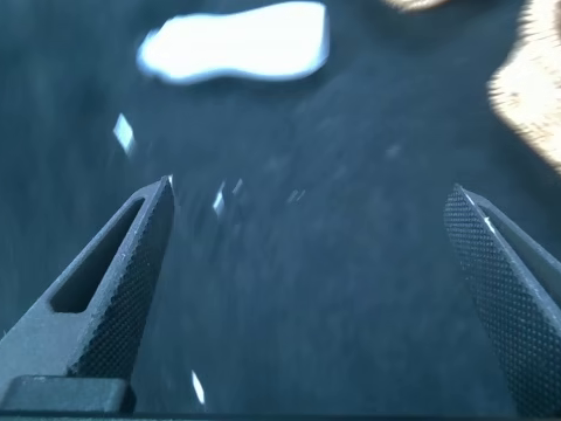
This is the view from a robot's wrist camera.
(1) How do the spot at pixel [442, 77] and the spot at pixel [521, 292] compare, which is closer to the camera?
Solution: the spot at pixel [521, 292]
(2) From this vantage point, how far off is the spot at pixel [133, 133]?
Solution: 0.317 m
(3) Give the depth of the spot at pixel [382, 294] relative to the camera.
Solution: 0.241 m
(4) the depth at the spot at pixel [168, 391]?
Solution: 0.265 m
(5) From the camera, how far is the spot at pixel [154, 172]?
Solution: 0.304 m
